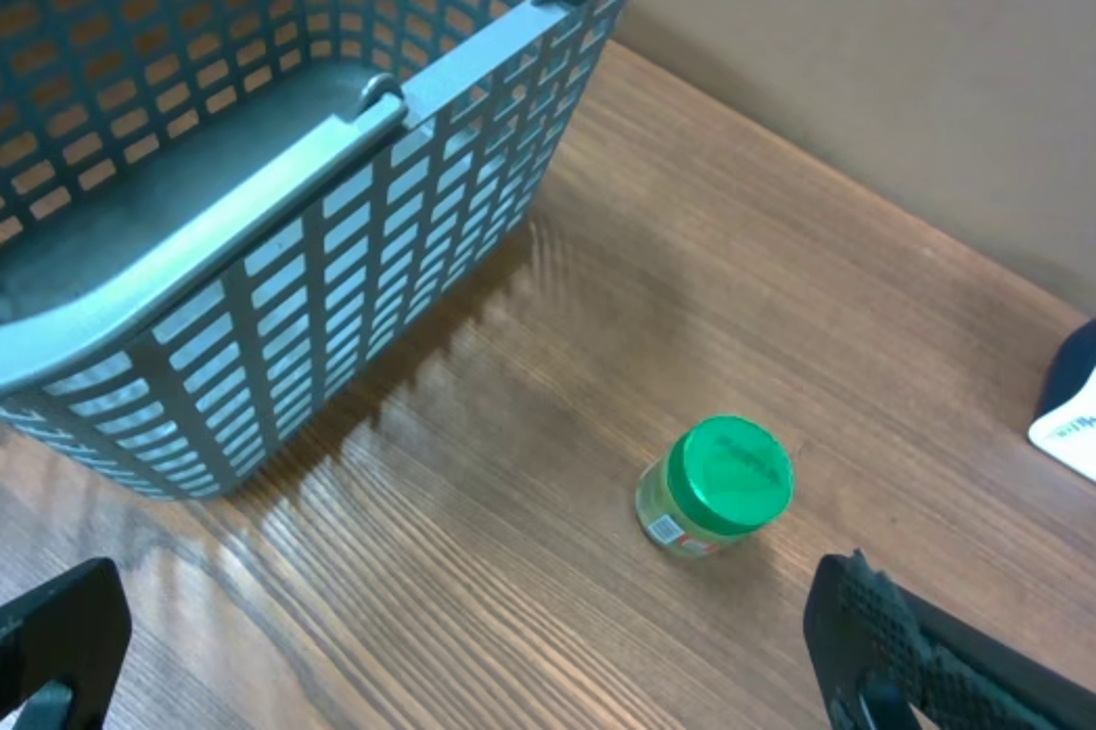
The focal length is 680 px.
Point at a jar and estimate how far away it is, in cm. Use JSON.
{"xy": [716, 488], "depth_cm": 37.4}
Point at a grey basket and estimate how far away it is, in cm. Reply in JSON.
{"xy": [160, 183], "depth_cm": 50.7}
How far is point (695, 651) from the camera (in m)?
0.411
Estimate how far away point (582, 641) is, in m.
0.407
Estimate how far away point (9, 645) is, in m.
0.072
